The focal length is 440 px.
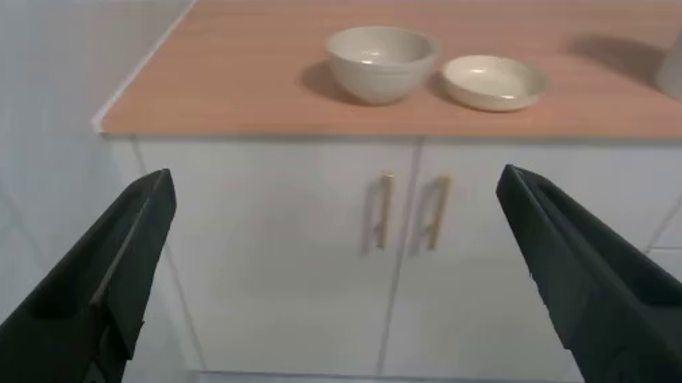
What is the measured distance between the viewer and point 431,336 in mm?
905

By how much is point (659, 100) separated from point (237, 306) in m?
0.76

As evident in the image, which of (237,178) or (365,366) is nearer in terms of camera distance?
(237,178)

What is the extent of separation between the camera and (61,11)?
1.548ft

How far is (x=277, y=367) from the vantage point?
98.0cm

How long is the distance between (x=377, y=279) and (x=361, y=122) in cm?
33.7

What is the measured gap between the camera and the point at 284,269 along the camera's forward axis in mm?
762

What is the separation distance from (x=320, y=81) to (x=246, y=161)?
168 millimetres

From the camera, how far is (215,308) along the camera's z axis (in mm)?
831

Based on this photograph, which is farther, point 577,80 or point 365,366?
point 365,366

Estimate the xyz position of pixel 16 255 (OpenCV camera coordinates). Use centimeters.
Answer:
(-32.5, 6.4, 41.1)

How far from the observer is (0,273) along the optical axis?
390mm

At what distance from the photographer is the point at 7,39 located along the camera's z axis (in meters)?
0.39

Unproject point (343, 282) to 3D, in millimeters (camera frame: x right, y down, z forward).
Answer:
(4, 165, 792)

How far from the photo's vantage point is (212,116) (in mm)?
551

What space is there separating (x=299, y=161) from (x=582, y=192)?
0.42 meters

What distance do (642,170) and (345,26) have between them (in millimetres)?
562

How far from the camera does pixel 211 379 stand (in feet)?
3.46

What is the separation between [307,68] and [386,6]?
15.00 inches

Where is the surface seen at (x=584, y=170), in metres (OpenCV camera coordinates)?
(0.340, -0.029, 0.641)

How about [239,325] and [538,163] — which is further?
[239,325]
